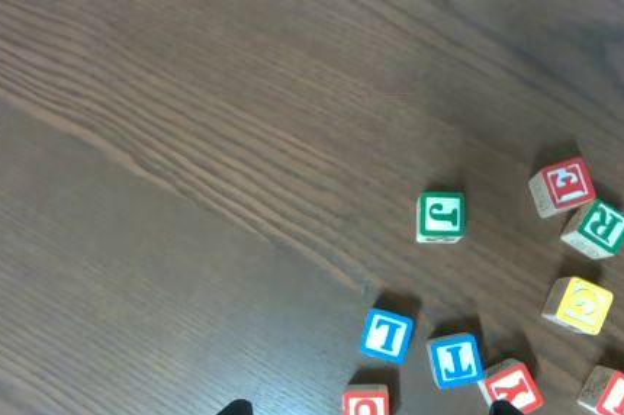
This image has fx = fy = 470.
Width of the blue block at pixel column 388, row 327 please. No need to be exact. 30 mm.
